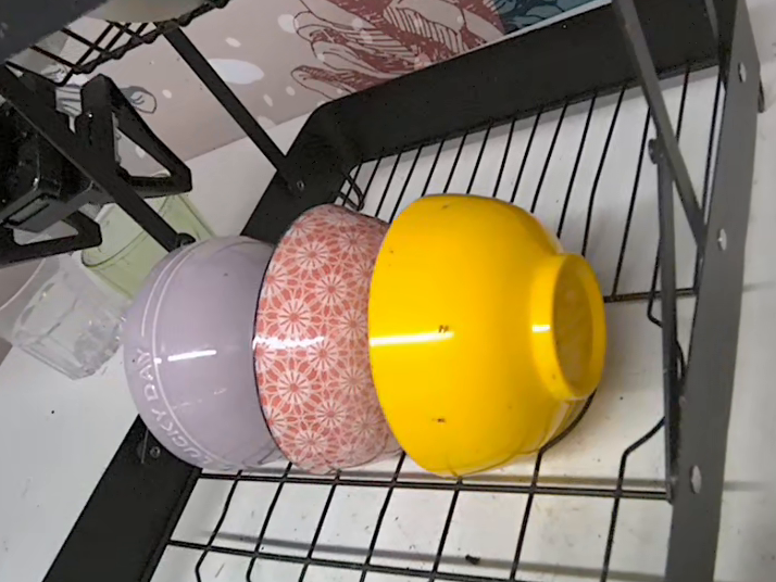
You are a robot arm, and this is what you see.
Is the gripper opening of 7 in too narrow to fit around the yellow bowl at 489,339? no
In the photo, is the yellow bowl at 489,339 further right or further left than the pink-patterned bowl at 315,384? right
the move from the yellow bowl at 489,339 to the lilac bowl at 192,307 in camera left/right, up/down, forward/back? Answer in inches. left by 5.0 in, up by 0.5 in and forward by 3.1 in
